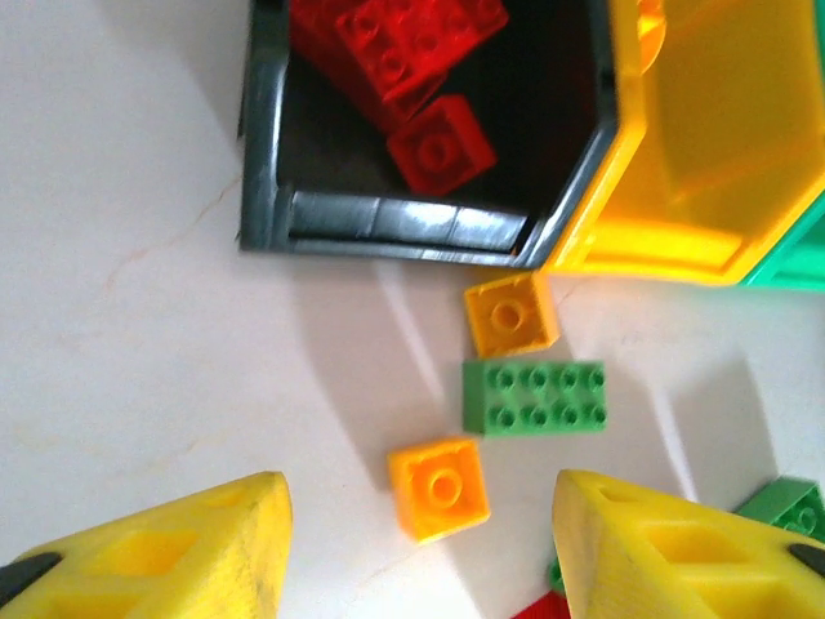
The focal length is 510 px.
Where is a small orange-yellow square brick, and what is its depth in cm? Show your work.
Pixel: (440, 486)
Opposite edges: (431, 443), (447, 533)
Size in the image = √((447 − 431)² + (533 − 443)²) = 91 px
Physical size ≈ 3.4 cm
Distance from the camera = focal length × physical size ÷ size in the image = 510 × 3.4 ÷ 91 = 19.1 cm
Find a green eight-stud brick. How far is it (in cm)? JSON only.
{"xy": [535, 396], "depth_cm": 21.7}
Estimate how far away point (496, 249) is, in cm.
20.1
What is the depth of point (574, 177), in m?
0.182
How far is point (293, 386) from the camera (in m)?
0.198
